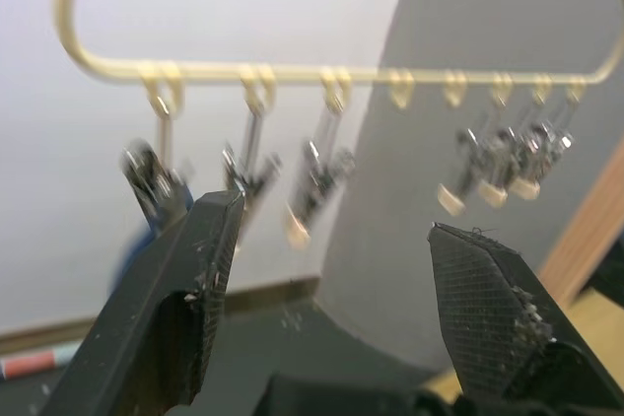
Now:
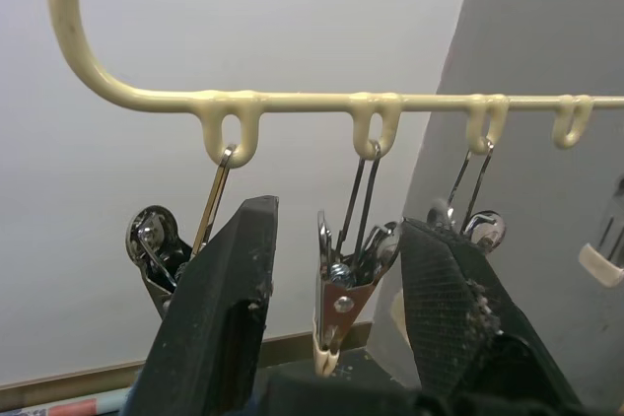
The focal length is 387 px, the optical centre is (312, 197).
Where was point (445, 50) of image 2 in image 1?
[388, 21]
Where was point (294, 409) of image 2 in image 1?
on the gripper
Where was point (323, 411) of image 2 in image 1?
on the gripper
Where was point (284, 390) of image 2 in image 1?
on the gripper
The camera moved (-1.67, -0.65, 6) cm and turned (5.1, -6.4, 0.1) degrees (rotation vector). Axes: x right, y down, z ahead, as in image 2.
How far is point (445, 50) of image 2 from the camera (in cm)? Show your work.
Same point in image 1: (388, 21)
Lens distortion: small
With the camera's turn undone = (388, 21) rotated by (-5.1, 6.4, -0.1) degrees = (430, 57)
Parallax in x = 430 - 445 = -15 px
Pixels from centre = 430 - 312 = 118 px
Depth = (focal length × move right - pixels from centre × move ahead) / parallax = (387 × (-1.67) - 118 × 6) / (-15) = (-646.29 - 708) / (-15) = -1354.29 / (-15) = 90.3 cm
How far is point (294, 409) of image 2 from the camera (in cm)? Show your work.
Same point in image 1: it moves with the camera, so can't triangulate
Depth by eye ≈ 4.6 cm
